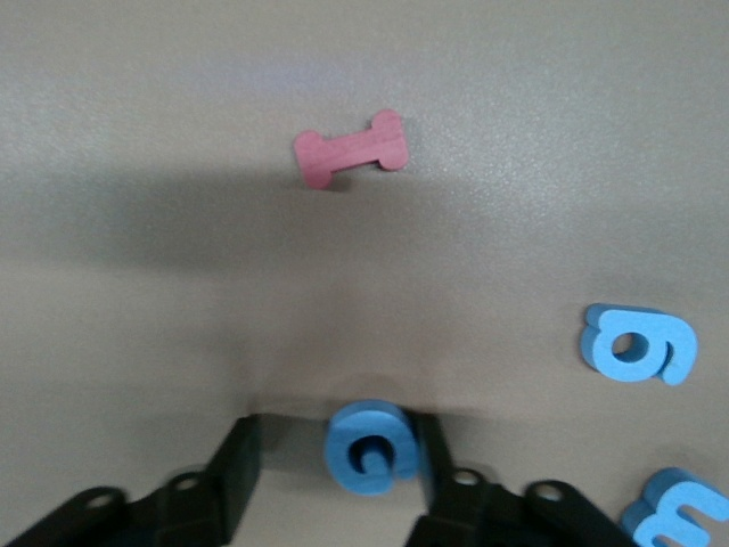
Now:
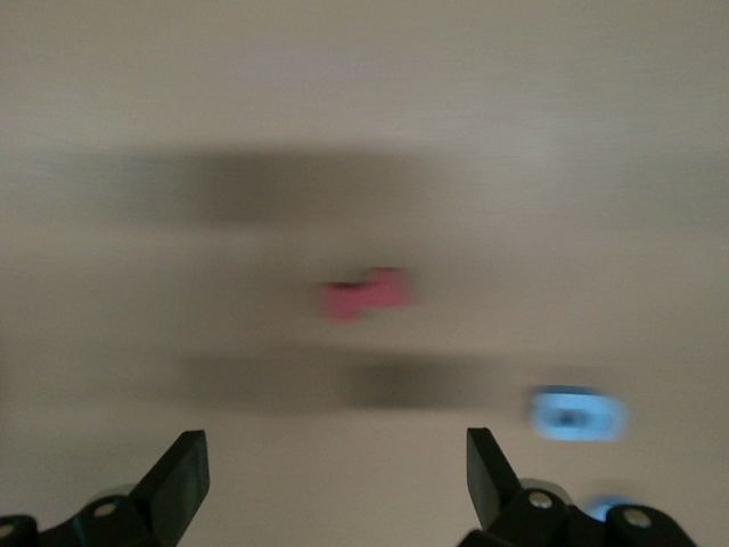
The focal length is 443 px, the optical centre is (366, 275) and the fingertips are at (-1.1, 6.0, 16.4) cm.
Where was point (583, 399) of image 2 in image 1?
[637, 318]
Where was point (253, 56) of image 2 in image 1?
out of view
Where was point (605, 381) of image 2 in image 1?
[663, 295]
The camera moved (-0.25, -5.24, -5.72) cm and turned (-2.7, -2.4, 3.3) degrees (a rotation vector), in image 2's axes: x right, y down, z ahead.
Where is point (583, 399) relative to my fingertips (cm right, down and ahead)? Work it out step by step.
In image 1: (637, 318)
Lens distortion: small
With the camera's turn undone = (637, 318) rotated by (2.7, 2.4, -3.3) degrees = (664, 281)
Disparity in y = 281 - 399 = -118 px
Pixels from centre = 281 - 275 = 6 px
Depth = (focal length × move down - pixels from centre × move ahead) / disparity = (443 × (-5.24) - 6 × (-5.72)) / (-118) = (-2321.32 - (-34.32)) / (-118) = -2287 / (-118) = 19.4 cm
Right of the camera = (x - centre x) × depth / focal length = (583 - 366) × 19.4 / 443 = 9.5 cm
Down from the camera = (y - centre y) × depth / focal length = (399 - 275) × 19.4 / 443 = 5.4 cm
Offset = (right, down, depth) - fingertips = (9.5, 5.4, 19.4) - (-1.1, 6.0, 16.4) = (10.6, -0.6, 3.0) cm
Between the fingers? no
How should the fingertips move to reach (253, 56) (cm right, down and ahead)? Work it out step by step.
In image 1: out of view, so can't triangulate
Estimated depth ≈ 17.4 cm
Right of the camera = (x - centre x) × depth / focal length = (253 - 366) × 17.4 / 443 = -4.4 cm
Down from the camera = (y - centre y) × depth / focal length = (56 - 275) × 17.4 / 443 = -8.6 cm
Offset = (right, down, depth) - fingertips = (-4.4, -8.6, 17.4) - (-1.1, 6.0, 16.4) = (-3.3, -14.6, 1.0) cm
Between the fingers? no
